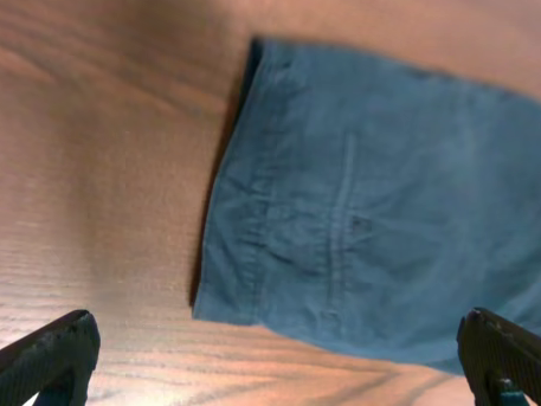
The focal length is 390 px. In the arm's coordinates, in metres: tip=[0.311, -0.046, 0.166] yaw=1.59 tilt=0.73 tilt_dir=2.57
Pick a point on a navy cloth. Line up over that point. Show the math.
Navy cloth: pixel (407, 211)
Spot straight below the gripper: (157, 276)
Error right in the image ≈ 0.208 m
Error up in the image ≈ 0.051 m
Image right, in the arm's axes = (cos(yaw), sin(yaw)) = (cos(1.59), sin(1.59)) = (-0.019, 1.000)
Image up, in the arm's axes = (-sin(yaw), cos(yaw)) = (-1.000, -0.019)
Move = error right × image right + error up × image up = 0.208 × (-0.019, 1.000) + 0.051 × (-1.000, -0.019) = (-0.055, 0.207) m
Target = tip + move = (0.311, -0.046) + (-0.055, 0.207) = (0.256, 0.161) m
Distance to move = √((-0.055)² + 0.207²) = 0.214 m
Lined up before the move (within 0.02 m)? 0.214 ≥ 0.02, so no
